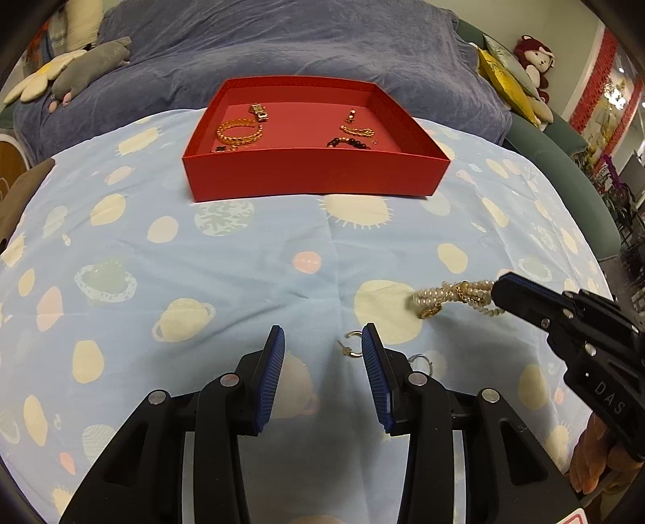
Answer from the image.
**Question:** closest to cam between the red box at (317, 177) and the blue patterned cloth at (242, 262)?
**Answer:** the blue patterned cloth

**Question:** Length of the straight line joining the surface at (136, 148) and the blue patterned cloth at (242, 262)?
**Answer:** 252 millimeters

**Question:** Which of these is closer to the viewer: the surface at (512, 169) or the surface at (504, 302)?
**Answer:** the surface at (504, 302)

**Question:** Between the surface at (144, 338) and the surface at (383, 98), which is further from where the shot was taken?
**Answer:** the surface at (383, 98)

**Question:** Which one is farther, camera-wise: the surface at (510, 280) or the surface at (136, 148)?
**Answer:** the surface at (136, 148)

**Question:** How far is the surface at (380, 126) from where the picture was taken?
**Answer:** 320 millimeters

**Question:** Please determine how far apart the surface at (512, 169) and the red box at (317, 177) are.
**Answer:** 439 millimeters

